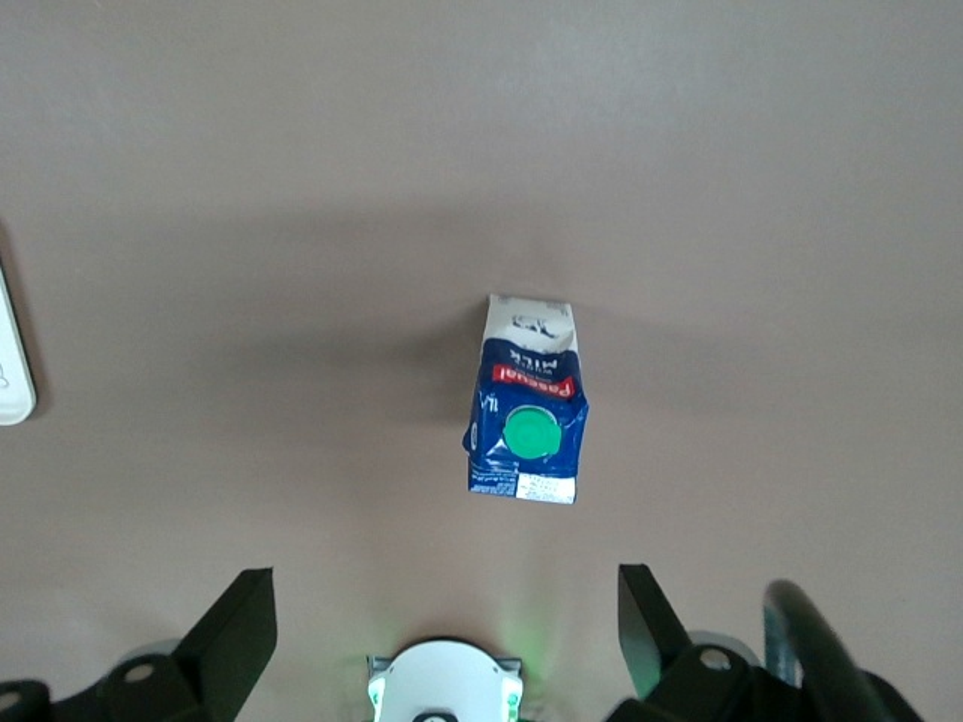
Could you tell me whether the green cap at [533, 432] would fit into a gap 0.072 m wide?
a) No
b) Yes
b

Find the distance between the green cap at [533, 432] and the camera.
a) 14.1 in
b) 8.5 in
a

